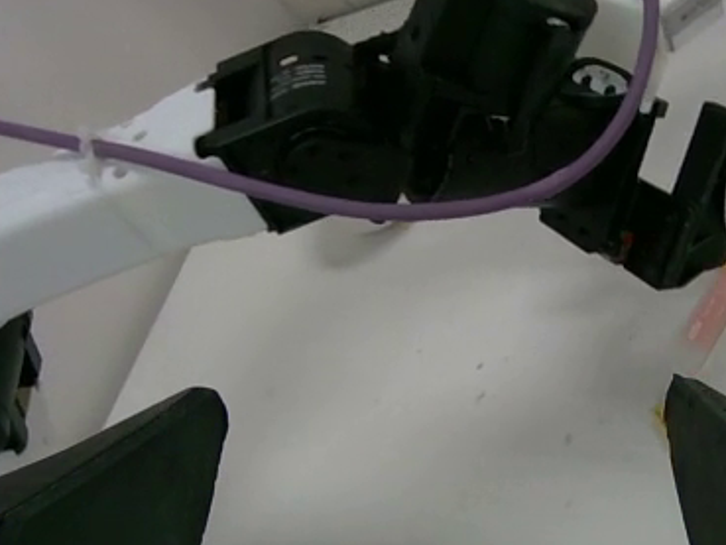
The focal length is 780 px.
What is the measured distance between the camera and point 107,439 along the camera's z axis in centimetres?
11.7

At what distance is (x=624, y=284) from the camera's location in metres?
0.551

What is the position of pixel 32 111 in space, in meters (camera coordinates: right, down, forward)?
(-0.370, -0.182, 0.943)

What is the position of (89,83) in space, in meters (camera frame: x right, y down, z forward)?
(-0.323, -0.226, 0.989)

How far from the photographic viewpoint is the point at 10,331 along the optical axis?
0.442 m

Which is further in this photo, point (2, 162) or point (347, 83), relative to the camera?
point (2, 162)

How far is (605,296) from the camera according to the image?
0.559 metres

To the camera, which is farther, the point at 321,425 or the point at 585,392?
the point at 321,425

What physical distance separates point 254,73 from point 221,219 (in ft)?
0.220

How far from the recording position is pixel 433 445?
0.597 meters

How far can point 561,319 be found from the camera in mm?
575

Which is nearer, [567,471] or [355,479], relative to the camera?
[567,471]

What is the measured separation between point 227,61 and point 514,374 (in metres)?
0.320

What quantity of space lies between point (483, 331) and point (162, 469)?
516mm

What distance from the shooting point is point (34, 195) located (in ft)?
1.189

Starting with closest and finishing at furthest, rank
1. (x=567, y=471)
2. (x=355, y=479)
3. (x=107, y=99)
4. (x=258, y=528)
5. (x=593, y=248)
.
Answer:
(x=593, y=248) → (x=567, y=471) → (x=355, y=479) → (x=258, y=528) → (x=107, y=99)

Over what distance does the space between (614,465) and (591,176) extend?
0.201 metres

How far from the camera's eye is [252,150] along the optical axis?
33.5 cm

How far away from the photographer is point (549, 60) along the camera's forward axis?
0.323 m

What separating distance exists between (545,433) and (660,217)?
0.654 feet

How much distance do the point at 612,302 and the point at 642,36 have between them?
0.249 m

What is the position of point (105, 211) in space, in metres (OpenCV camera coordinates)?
(-0.111, -0.026, 0.360)

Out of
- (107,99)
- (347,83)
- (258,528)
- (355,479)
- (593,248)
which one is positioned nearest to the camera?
(347,83)
